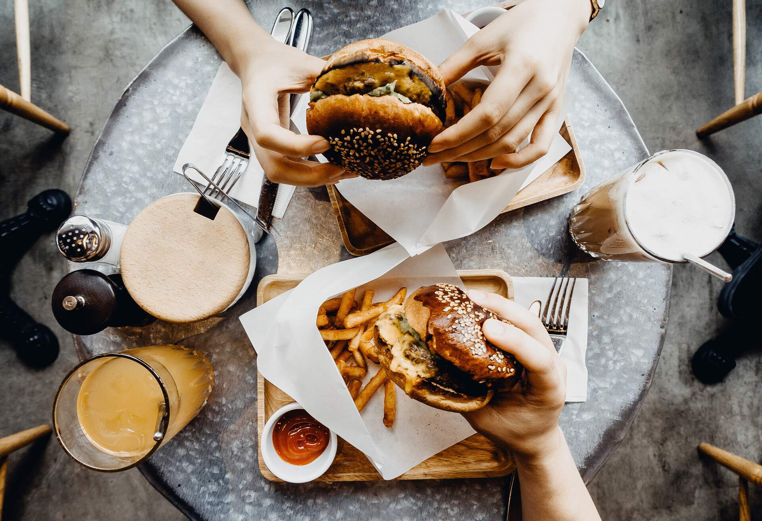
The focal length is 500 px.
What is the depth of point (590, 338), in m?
0.504
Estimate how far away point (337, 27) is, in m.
0.505
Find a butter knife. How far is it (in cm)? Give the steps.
Pixel: (303, 44)
Opposite edges: (266, 226), (305, 9)
Span in pixels = √((305 - 266)² + (226 - 9)²) = 220 px
Real span ≈ 21.3 cm
Distance = focal length · real span / span in pixels = 500 · 21.3 / 220 = 48.4 cm
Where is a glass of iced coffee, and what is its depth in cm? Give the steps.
Pixel: (657, 211)
Opposite edges: (569, 230), (732, 194)
Span in pixels = √((732 - 569)² + (230 - 194)²) = 167 px
Real span ≈ 14.2 cm
Distance = focal length · real span / span in pixels = 500 · 14.2 / 167 = 42.5 cm
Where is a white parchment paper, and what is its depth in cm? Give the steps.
Pixel: (429, 188)
Opposite edges: (424, 249), (452, 11)
Span in pixels = √((452 - 424)² + (249 - 11)²) = 240 px
Real span ≈ 22.1 cm
Distance = focal length · real span / span in pixels = 500 · 22.1 / 240 = 46.0 cm
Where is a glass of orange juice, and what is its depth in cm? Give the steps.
Pixel: (129, 404)
Opposite edges: (58, 438), (209, 364)
Span in pixels = √((209 - 58)² + (438 - 364)²) = 168 px
Real span ≈ 14.6 cm
Distance = focal length · real span / span in pixels = 500 · 14.6 / 168 = 43.5 cm
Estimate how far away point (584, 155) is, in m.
0.510
